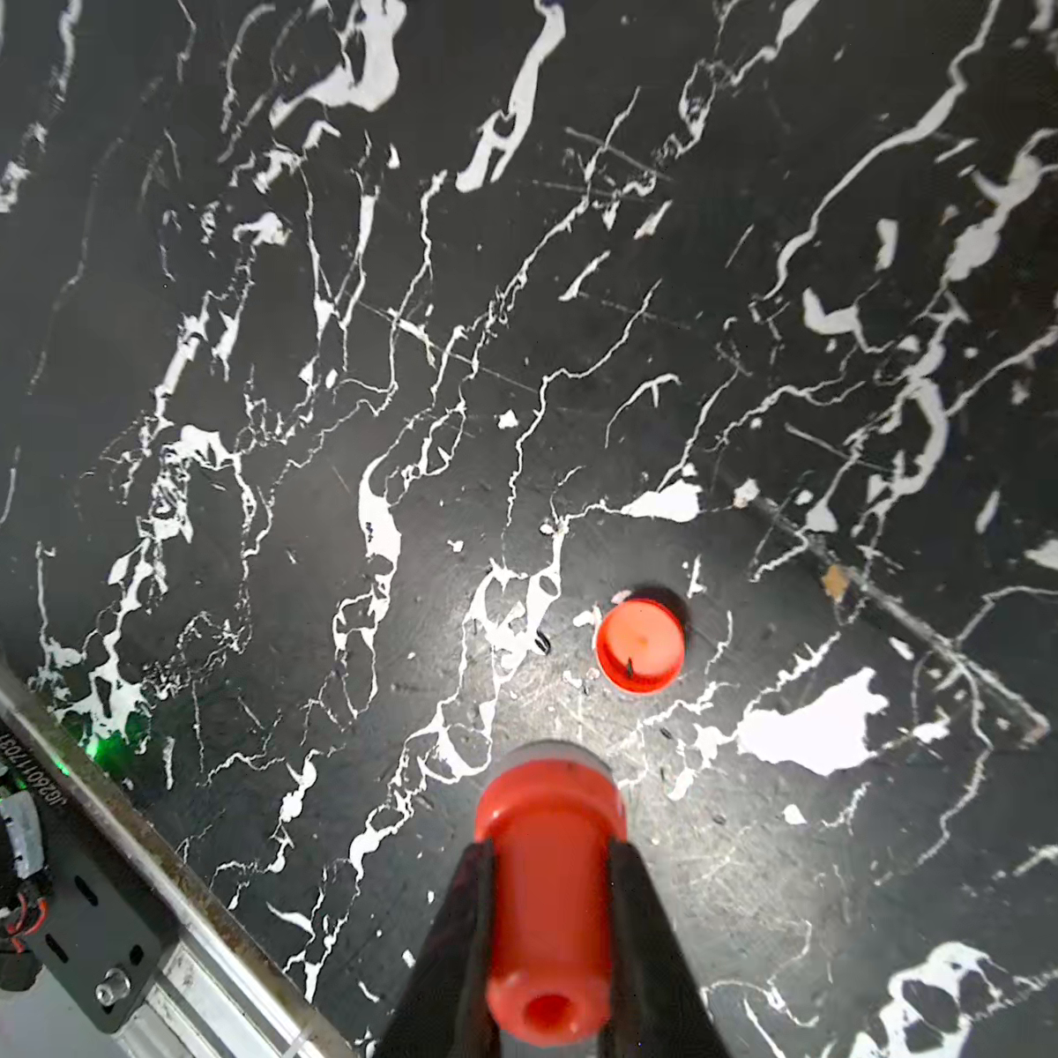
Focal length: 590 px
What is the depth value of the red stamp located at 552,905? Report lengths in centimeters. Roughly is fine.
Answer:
8 centimeters
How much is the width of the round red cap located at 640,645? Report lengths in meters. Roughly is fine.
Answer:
0.03 meters
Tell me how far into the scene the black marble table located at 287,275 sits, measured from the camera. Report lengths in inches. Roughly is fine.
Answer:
8 inches
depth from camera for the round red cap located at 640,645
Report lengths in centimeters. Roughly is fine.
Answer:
18 centimeters
